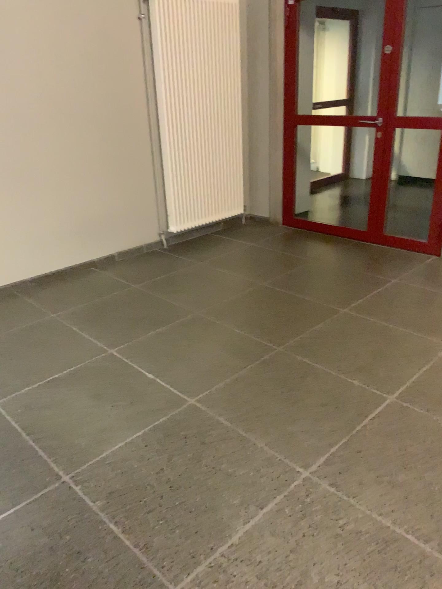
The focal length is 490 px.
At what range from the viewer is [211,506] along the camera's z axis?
1.80 m

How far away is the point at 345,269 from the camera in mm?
3926

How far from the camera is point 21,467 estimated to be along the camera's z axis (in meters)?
2.03

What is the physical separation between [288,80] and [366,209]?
144cm

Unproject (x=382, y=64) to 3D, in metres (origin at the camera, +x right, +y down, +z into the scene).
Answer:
(1.31, -1.80, 3.93)

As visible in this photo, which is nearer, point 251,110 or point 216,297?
point 216,297

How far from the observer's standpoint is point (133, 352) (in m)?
2.86

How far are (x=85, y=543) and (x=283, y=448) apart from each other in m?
0.85

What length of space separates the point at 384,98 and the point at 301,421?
2949mm

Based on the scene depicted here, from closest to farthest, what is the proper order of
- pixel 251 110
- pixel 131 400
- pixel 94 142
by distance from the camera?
pixel 131 400 < pixel 94 142 < pixel 251 110

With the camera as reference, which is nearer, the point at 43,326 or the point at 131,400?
the point at 131,400

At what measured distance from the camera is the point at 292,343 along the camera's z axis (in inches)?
114

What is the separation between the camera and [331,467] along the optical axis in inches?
76.9

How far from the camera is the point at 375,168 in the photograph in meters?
4.15

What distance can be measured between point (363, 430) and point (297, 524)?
1.97 ft

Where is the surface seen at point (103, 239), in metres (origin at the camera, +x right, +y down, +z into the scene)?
(-1.02, -0.43, 4.27)

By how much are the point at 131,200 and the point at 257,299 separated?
1640mm

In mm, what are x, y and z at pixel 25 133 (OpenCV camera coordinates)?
(-1419, -1127, 3559)

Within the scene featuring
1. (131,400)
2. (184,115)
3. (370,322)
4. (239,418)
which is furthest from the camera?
(184,115)

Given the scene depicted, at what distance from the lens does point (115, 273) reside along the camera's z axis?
4.04 metres

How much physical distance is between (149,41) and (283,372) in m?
2.97

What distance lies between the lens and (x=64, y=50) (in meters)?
3.60

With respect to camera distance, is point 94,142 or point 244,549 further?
point 94,142
